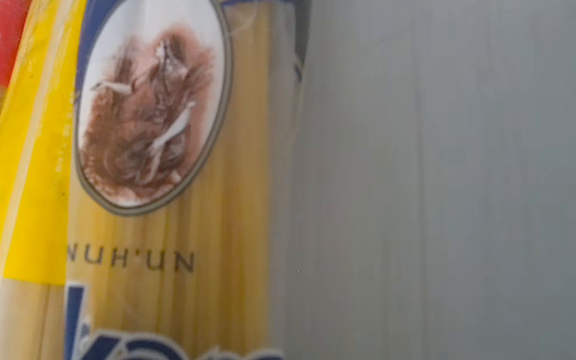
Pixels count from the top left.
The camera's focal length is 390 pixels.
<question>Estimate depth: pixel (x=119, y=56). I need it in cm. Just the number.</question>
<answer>7.2</answer>
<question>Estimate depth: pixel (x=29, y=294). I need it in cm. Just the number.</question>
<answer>8.8</answer>
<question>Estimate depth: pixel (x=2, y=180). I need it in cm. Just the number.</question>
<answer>10.7</answer>
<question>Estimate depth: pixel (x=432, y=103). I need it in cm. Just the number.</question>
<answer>11.3</answer>
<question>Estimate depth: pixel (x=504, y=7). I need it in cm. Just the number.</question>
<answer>11.4</answer>
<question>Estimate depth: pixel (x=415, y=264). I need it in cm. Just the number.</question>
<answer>10.5</answer>
